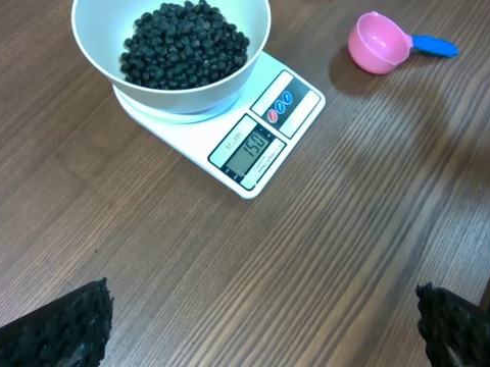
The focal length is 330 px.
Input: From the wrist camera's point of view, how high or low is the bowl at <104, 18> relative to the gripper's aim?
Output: Approximately 7.7cm up.
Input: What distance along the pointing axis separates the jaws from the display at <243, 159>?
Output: Looks like 24.2cm.
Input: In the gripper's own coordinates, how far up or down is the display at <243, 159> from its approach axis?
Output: The gripper should go 5.3cm down.
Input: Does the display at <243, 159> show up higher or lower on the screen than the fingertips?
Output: In the 2D image, the display at <243, 159> appears higher than the fingertips.
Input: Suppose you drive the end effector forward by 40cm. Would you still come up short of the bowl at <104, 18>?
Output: Nope.
